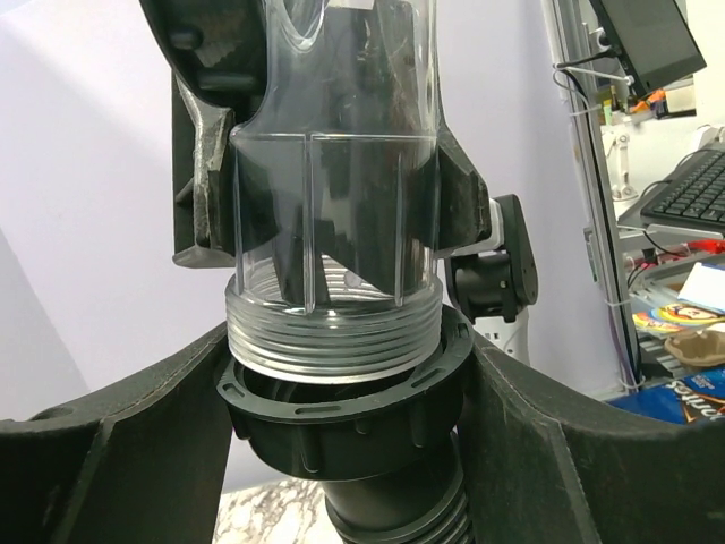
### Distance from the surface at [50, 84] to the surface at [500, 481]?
92.5 cm

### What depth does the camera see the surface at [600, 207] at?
72.8 cm

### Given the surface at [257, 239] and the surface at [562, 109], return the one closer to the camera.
the surface at [257, 239]

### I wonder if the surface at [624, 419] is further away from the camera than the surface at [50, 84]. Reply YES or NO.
NO

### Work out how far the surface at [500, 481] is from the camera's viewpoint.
9.6 cm

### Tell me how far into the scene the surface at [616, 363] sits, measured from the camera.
83.2 cm

